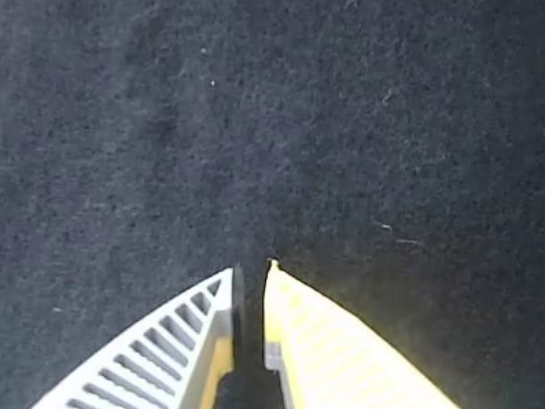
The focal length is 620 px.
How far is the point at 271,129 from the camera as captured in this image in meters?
0.141

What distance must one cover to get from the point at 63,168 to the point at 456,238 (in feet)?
0.294

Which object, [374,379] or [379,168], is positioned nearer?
[374,379]

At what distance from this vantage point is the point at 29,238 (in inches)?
5.57

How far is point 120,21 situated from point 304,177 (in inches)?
2.21

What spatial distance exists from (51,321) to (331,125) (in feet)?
0.252

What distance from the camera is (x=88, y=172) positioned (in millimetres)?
142

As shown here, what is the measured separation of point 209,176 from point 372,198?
0.037 m

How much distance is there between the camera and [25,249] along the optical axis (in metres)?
0.141

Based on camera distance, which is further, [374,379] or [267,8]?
[267,8]

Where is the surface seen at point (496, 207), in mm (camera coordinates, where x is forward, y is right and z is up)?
(138, 49, -1)

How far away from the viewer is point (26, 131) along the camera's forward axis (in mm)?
143

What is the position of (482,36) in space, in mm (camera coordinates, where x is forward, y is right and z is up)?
(141, 47, 38)

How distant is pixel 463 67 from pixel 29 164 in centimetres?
10.1

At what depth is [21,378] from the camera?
0.139m

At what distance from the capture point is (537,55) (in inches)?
5.52

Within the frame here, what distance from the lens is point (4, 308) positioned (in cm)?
14.1

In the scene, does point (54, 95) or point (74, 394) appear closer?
point (74, 394)

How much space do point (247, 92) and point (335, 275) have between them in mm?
46

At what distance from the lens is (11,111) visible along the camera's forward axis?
14.4 centimetres

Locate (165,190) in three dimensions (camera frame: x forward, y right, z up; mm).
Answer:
(141, -24, 3)
